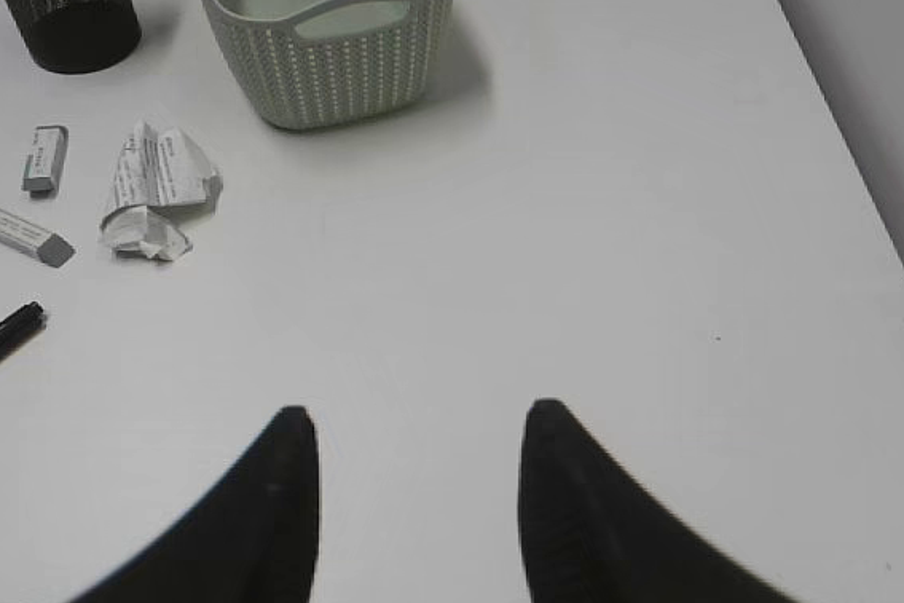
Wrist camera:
Please estimate how far the white printed scrap located at (x=163, y=171) lies ahead of the gripper tips along its pointing axis. Measure in centimetres. Number only. 34.3
If I want the jaws centered on the basket located at (x=329, y=34) vertically in the wrist view, how far up or down do I go (centimetres)? Number only. Count up as positive. 2.3
Which way to the white printed scrap located at (x=163, y=171) from the tool tip, left or right? left
Looking at the gripper, is the basket located at (x=329, y=34) off to its left or its right? left
